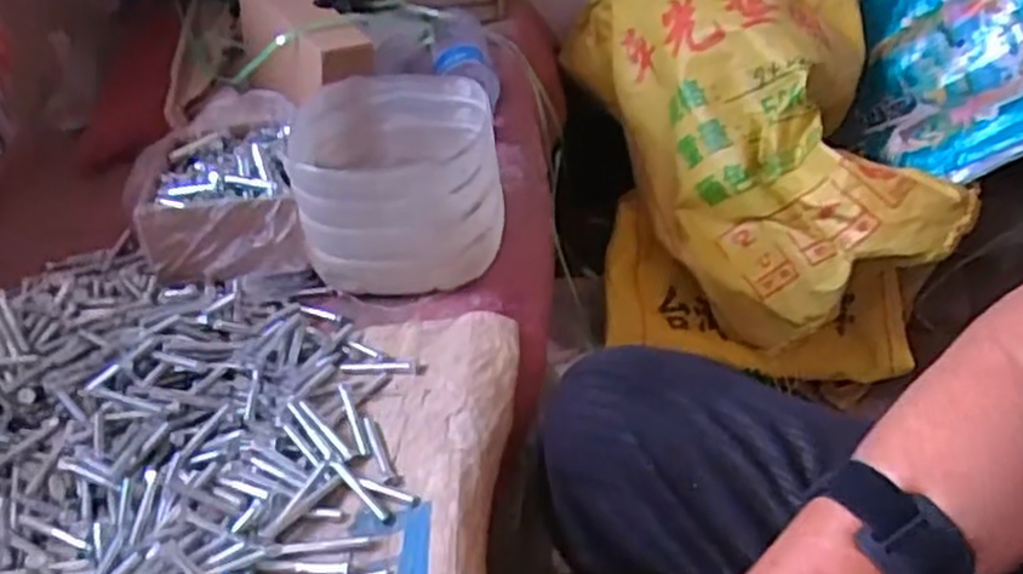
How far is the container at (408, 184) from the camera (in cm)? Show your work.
Endpoints: (290, 184), (502, 184)
Actual span ~ 16.9 cm
Span in pixels = 502 - 290 = 212 px
Focal length ~ 830 px
Distance from the camera = focal length * actual span / span in pixels = 830 * 16.9 / 212 = 66.2 cm
